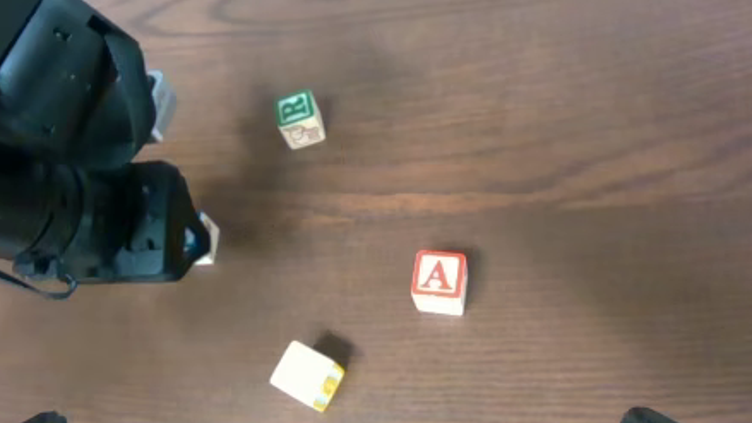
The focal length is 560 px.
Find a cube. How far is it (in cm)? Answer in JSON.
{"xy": [437, 288], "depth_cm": 33.8}
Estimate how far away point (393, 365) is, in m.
0.36
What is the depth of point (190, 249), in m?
0.38
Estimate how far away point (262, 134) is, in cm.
46.3
